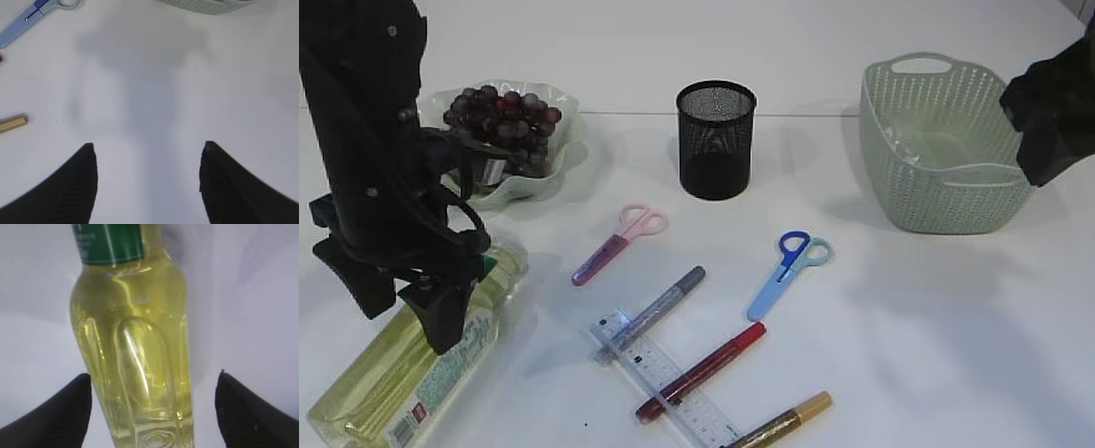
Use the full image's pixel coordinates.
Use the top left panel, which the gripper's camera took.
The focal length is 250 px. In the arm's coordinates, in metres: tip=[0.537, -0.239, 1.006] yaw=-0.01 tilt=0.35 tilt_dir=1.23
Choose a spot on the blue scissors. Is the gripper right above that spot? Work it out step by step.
Blue scissors: pixel (38, 11)
Spot straight below the gripper: (125, 99)
Offset right in the image ≈ -0.103 m
Offset up in the image ≈ 0.110 m
Image right, in the arm's axes = (cos(yaw), sin(yaw)) = (cos(-0.01), sin(-0.01)) = (1.000, -0.010)
Image up, in the arm's axes = (-sin(yaw), cos(yaw)) = (0.010, 1.000)
Move = offset right × image right + offset up × image up = -0.103 × (1.000, -0.010) + 0.110 × (0.010, 1.000) = (-0.102, 0.111) m
Target = tip + move = (0.537, -0.239) + (-0.102, 0.111) = (0.435, -0.128) m
Length of the move = √((-0.102)² + 0.111²) = 0.151 m
Lined up (within 0.02 m)? 0.151 ≥ 0.02, so no
